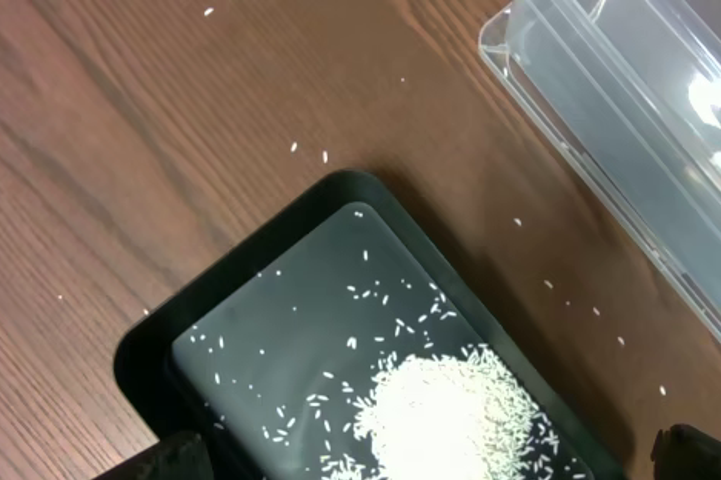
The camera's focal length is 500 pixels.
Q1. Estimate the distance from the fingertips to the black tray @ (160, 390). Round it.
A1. about 27 centimetres

